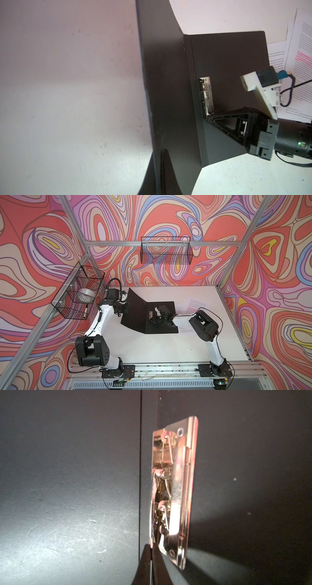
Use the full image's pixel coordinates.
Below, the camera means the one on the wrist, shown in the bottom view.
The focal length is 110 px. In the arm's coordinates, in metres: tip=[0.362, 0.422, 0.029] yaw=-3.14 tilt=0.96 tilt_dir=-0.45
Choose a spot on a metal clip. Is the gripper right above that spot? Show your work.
Metal clip: at (177, 491)
Going straight down, the gripper lands at: (166, 540)
Gap right in the image ≈ 0.012 m
Gap up in the image ≈ 0.047 m
Image right, in the arm's axes = (cos(yaw), sin(yaw)) = (cos(-3.14), sin(-3.14)) = (-1.000, -0.002)
Image up, in the arm's axes = (-sin(yaw), cos(yaw)) = (0.002, -1.000)
Move = gap right × image right + gap up × image up = 0.012 × (-1.000, -0.002) + 0.047 × (0.002, -1.000) = (-0.012, -0.047) m
New position = tip + move = (0.362, 0.422) + (-0.012, -0.047) = (0.350, 0.375) m
Distance to move = √((-0.012)² + (-0.047)²) = 0.049 m
Lined up (within 0.02 m)? 0.049 ≥ 0.02, so no
